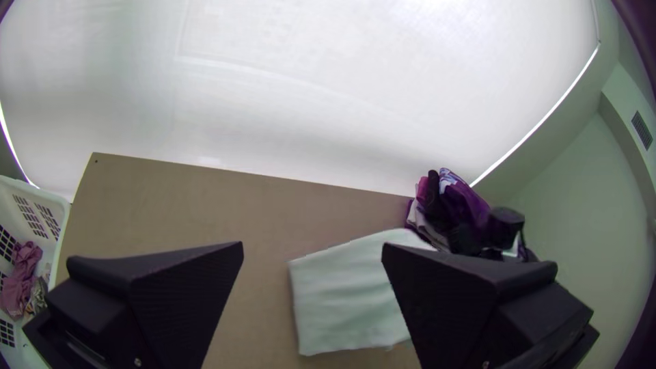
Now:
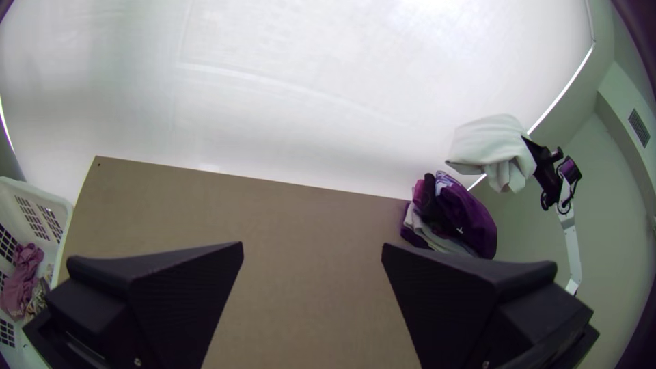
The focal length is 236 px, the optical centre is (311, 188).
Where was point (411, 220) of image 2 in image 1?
[414, 218]
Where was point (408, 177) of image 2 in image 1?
[411, 173]
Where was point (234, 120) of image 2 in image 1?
[233, 115]
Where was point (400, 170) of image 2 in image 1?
[403, 165]
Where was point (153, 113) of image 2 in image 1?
[151, 108]
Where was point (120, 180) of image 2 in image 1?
[118, 177]
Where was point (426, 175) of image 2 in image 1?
[430, 172]
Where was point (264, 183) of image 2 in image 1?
[264, 179]
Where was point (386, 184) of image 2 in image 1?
[388, 180]
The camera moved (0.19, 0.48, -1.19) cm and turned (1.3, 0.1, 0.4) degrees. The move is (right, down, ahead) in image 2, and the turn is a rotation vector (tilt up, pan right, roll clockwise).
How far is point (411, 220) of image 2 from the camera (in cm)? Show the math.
Match in image 1: (414, 218)
Lens distortion: too large to triangulate
Depth ≈ 65.0 cm
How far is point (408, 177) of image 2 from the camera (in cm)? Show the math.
Match in image 1: (411, 173)
Lens distortion: too large to triangulate
Depth ≈ 83.7 cm
